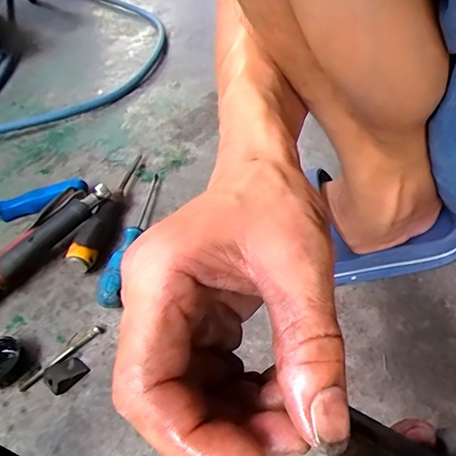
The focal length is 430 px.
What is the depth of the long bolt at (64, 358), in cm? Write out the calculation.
Opposite edges: (22, 391), (104, 326)
Actual size ~ 9.3 cm
Size in the image = sqrt((104 - 22)**2 + (391 - 326)**2) = 105 px
Distance = focal length * actual size / size in the image = 430 * 9.3 / 105 = 38.1 cm
